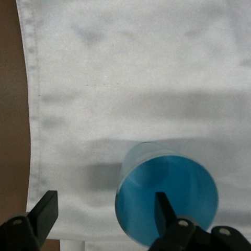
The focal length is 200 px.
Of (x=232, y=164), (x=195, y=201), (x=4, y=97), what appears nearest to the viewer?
(x=195, y=201)

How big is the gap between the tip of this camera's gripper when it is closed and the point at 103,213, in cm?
7.1

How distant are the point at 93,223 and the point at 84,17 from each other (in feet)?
0.71

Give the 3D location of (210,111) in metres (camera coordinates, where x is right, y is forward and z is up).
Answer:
(0.093, 0.225, 0.016)

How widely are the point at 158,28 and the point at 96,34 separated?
0.06 m

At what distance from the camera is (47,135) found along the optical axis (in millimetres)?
216

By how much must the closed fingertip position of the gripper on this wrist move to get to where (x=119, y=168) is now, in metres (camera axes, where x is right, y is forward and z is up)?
(0.009, 0.061, 0.017)

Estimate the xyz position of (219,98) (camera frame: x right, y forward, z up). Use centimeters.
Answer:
(10.3, 22.4, 2.9)

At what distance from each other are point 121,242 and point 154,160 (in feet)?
0.34

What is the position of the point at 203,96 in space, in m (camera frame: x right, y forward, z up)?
(0.085, 0.222, 0.031)

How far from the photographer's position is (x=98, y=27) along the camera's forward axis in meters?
0.20

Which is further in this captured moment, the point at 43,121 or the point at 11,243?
the point at 43,121

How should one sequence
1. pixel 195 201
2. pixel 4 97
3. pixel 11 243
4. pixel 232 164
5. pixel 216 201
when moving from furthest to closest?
pixel 232 164 → pixel 4 97 → pixel 195 201 → pixel 216 201 → pixel 11 243

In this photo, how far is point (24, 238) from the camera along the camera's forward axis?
8.8 centimetres

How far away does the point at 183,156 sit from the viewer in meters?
0.17

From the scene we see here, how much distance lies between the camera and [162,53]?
0.700 ft

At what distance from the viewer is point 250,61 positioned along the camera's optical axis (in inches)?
8.70

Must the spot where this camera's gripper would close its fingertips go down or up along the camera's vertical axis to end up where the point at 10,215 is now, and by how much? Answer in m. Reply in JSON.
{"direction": "down", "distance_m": 0.040}

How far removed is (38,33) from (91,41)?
0.171ft

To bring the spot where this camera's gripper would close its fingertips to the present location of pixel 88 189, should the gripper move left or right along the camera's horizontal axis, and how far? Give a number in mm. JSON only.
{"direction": "left", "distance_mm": 26}

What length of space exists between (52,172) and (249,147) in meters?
0.22

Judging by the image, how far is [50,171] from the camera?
219 mm

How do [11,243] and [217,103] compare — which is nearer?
[11,243]

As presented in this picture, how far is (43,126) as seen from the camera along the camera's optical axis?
21.5cm

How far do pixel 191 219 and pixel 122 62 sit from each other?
0.517 ft

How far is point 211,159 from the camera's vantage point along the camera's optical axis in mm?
230

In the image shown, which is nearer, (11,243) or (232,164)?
(11,243)
